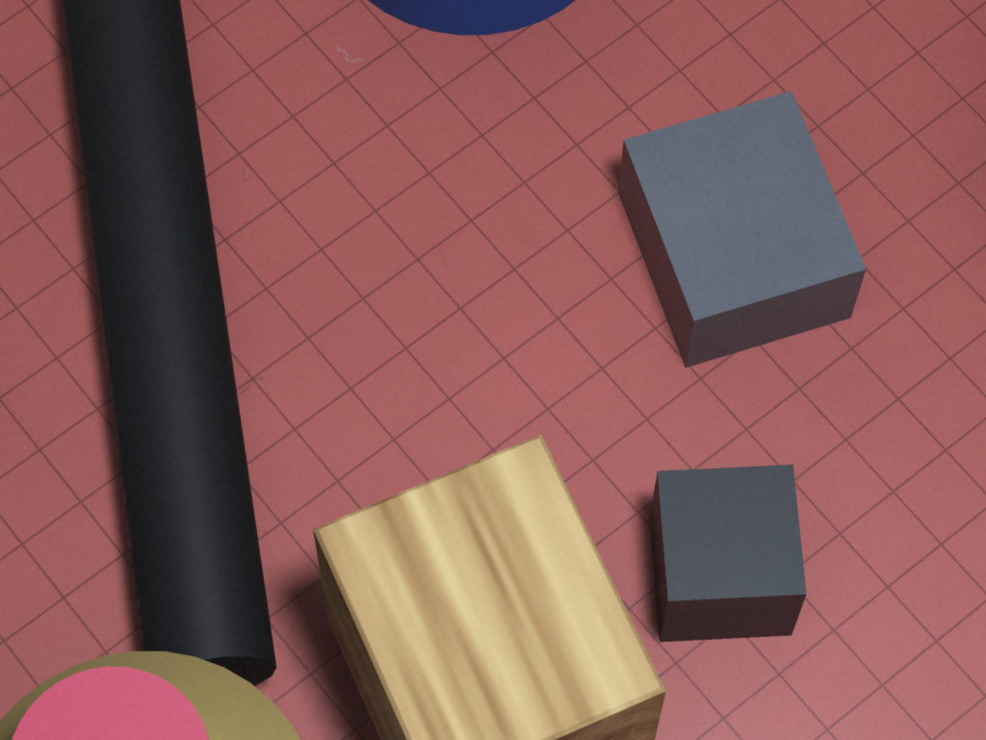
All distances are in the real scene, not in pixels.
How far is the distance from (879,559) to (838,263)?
0.060m

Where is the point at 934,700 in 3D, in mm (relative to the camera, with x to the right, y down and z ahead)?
(87, 65, 538)

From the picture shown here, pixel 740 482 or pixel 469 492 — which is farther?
pixel 740 482

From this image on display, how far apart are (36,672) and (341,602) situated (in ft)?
0.256

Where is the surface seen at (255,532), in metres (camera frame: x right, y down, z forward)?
(-0.047, 0.032, 0.536)

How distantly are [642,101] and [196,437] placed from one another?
0.128m

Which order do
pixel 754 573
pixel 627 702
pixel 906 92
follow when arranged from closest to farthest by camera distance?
1. pixel 627 702
2. pixel 754 573
3. pixel 906 92

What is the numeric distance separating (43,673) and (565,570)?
11.6cm

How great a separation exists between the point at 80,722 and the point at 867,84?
0.261m

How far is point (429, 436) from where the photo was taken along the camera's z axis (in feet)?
1.835

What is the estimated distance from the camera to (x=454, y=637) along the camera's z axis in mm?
484

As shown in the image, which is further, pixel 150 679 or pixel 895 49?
pixel 895 49

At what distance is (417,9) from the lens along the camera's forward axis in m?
0.589

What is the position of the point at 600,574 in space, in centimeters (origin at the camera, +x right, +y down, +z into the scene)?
(1.9, 3.7, 48.9)

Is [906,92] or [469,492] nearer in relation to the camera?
[469,492]

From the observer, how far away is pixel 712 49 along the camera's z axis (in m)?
0.595

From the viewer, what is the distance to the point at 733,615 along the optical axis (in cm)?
52.9

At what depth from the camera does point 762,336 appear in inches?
22.18

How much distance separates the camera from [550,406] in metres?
0.562

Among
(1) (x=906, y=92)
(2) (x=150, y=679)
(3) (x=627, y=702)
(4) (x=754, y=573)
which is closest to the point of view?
(2) (x=150, y=679)

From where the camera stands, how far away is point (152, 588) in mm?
523

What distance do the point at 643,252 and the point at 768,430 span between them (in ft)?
0.152

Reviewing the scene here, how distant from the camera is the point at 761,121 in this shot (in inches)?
22.06
